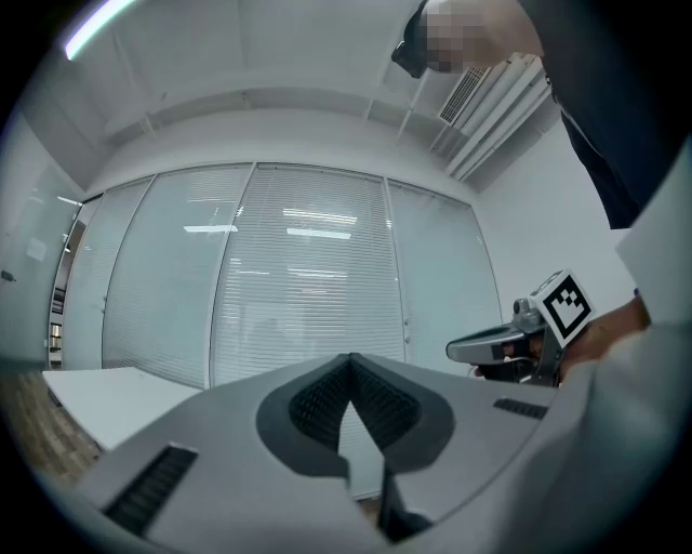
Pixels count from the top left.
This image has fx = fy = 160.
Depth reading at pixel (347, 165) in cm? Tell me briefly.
About 92.1 cm.
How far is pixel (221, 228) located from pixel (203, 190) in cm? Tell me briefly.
About 32.5 cm.
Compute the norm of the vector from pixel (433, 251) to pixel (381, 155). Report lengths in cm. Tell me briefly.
My estimate is 81.4 cm.
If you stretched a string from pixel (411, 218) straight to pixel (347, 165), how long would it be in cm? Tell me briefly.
I'd say 52.9 cm.
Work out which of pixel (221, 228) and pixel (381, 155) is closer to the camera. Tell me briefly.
Should be pixel (221, 228).
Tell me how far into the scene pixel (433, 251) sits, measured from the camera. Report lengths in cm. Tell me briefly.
Depth: 87.5 cm.
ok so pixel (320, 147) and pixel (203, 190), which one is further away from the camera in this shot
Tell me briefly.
Pixel (320, 147) is the more distant one.
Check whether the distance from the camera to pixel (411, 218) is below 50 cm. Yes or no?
no
